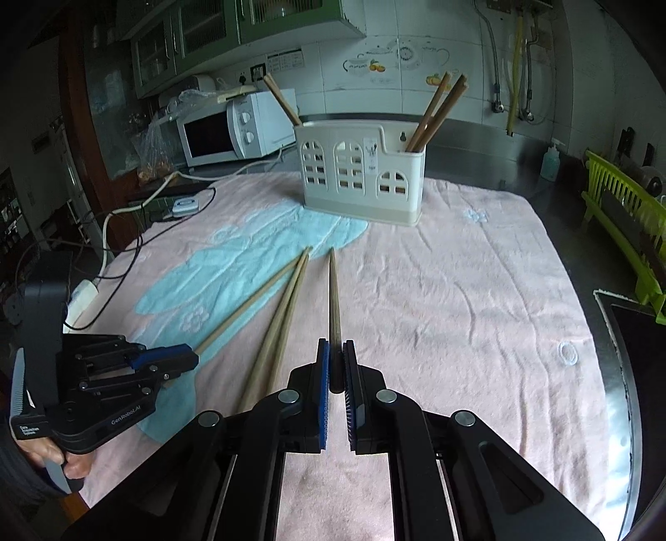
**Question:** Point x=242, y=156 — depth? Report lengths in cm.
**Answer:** approximately 81.3 centimetres

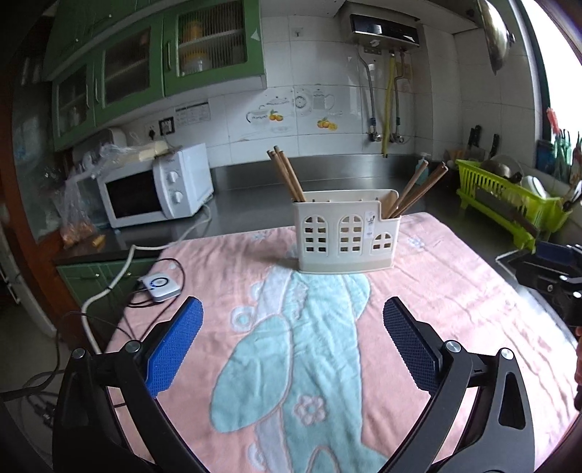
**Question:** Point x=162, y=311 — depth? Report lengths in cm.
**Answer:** approximately 34.2 centimetres

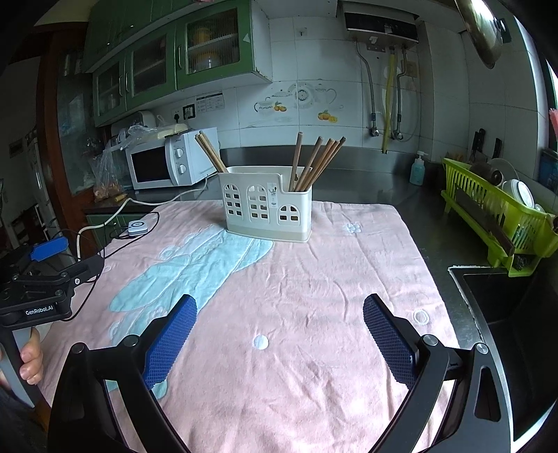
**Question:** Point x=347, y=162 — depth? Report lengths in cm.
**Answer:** approximately 104.1 centimetres

